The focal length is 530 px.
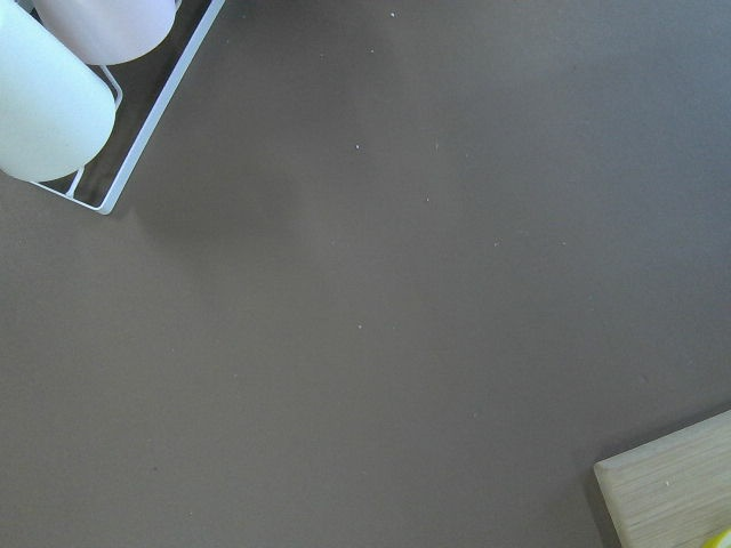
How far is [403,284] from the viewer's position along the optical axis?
0.388 m

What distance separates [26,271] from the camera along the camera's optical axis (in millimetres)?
379

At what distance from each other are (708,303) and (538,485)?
0.612 feet

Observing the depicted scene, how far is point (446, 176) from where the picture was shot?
40.1cm

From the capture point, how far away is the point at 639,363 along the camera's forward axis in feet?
1.266

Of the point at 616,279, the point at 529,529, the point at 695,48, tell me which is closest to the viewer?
the point at 529,529

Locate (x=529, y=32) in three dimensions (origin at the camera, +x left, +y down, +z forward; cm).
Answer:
(-13.0, -19.4, 42.1)

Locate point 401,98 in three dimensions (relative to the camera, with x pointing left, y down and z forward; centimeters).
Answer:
(-2.7, -13.7, 40.9)

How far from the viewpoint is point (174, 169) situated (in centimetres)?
39.4

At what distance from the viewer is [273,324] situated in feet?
1.246

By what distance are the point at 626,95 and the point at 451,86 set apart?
13.8 cm

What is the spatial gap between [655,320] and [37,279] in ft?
1.472

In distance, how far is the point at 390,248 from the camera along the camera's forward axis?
1.284 feet

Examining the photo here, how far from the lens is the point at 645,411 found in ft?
1.250

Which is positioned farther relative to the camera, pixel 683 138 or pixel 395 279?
pixel 683 138

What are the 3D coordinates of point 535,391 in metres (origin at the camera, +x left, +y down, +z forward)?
(-0.121, 0.082, 0.380)

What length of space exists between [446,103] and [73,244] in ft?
0.968

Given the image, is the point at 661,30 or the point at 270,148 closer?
the point at 270,148

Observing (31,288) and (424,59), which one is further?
(424,59)

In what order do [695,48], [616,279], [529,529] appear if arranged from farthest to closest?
1. [695,48]
2. [616,279]
3. [529,529]

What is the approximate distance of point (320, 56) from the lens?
41.1cm

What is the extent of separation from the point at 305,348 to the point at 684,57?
14.87 inches

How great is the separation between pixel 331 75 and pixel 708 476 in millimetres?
394
